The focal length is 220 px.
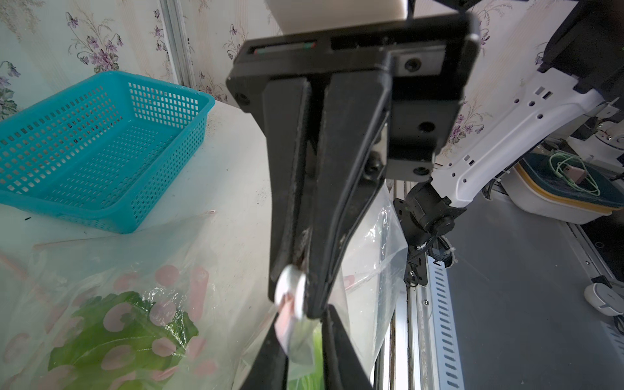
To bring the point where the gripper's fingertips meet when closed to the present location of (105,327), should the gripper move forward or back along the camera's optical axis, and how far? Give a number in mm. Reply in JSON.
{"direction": "forward", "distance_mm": 126}

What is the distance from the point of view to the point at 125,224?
0.358m

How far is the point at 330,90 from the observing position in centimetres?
8.1

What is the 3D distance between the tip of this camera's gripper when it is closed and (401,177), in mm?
83

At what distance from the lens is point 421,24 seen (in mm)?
78

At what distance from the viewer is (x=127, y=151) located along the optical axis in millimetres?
502

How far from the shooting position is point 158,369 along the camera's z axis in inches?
8.80

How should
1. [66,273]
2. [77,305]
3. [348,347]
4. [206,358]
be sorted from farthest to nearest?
[66,273]
[206,358]
[77,305]
[348,347]

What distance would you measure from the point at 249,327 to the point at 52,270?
0.307m

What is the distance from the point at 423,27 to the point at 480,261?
58.0 cm

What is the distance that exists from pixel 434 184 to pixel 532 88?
0.169m

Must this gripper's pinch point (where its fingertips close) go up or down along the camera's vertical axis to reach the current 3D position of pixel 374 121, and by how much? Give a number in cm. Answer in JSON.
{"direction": "up", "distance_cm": 7.3}

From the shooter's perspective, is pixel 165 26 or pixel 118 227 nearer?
pixel 118 227

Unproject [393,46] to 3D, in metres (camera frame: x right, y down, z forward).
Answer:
(0.032, -0.051, 0.082)

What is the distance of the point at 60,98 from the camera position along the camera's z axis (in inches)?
16.54

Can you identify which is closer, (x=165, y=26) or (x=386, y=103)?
(x=386, y=103)

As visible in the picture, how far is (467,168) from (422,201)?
9.2cm

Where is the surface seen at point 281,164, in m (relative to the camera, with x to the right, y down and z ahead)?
(-0.010, -0.010, 0.084)

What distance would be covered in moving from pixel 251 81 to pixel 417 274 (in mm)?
459

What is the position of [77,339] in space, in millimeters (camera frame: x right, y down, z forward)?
(-224, 134, 212)

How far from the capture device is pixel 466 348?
14.69 inches

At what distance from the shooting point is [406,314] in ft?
1.295

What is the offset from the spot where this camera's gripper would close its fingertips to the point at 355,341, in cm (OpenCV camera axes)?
(7.6, 17.4, 25.6)

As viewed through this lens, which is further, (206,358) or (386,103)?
(206,358)

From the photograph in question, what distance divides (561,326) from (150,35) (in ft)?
3.840

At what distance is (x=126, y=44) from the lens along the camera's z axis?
0.563m

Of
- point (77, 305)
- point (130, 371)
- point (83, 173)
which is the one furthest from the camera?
point (83, 173)
